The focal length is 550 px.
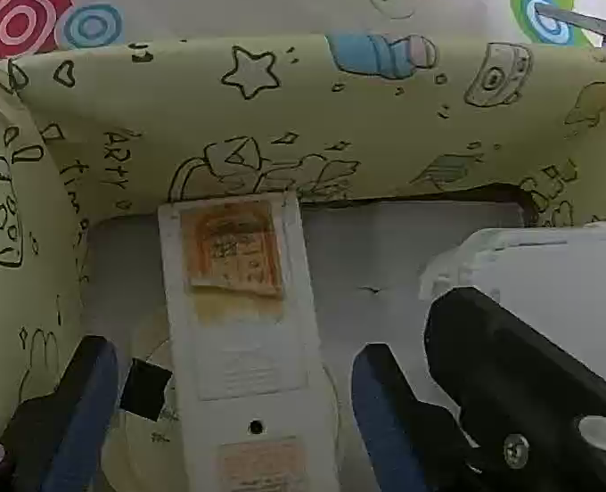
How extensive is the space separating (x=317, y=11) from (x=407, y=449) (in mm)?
215

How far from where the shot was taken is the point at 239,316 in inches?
6.27

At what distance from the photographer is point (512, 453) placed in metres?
0.07

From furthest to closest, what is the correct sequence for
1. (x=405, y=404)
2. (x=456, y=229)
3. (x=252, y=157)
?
(x=456, y=229) > (x=252, y=157) > (x=405, y=404)

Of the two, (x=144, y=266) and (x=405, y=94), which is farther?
(x=144, y=266)

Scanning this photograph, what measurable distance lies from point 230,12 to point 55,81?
5.72 inches

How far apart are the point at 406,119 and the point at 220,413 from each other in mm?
98

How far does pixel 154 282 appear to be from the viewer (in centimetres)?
18.7

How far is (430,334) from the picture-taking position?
10.2 centimetres

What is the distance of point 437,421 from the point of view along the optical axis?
9.0 centimetres

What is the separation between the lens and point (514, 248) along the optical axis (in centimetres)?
10.4

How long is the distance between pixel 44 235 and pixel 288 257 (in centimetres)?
7.2

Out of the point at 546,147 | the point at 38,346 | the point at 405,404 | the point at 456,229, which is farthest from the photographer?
the point at 456,229

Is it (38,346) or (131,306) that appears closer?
(38,346)

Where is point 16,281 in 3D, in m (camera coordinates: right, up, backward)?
(-0.062, -0.009, -0.108)

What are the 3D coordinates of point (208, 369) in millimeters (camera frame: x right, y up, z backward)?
(-27, -36, -154)

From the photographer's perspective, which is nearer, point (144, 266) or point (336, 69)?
point (336, 69)

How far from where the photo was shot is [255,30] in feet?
0.77

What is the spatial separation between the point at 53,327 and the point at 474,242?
0.10m

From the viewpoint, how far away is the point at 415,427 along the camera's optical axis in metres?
0.09

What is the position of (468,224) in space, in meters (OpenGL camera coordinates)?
(0.068, 0.008, -0.219)

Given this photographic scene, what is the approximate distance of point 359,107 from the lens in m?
0.14

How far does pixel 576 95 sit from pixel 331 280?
0.11m
